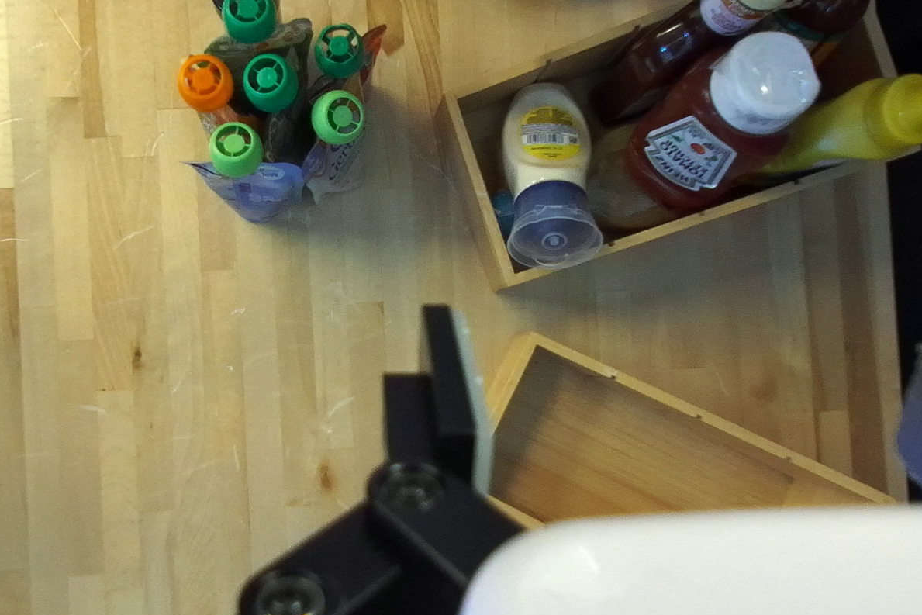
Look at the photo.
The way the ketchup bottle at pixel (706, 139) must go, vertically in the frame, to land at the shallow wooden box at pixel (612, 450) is down.
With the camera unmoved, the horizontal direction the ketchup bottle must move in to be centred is left.
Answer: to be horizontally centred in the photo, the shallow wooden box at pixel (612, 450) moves left.
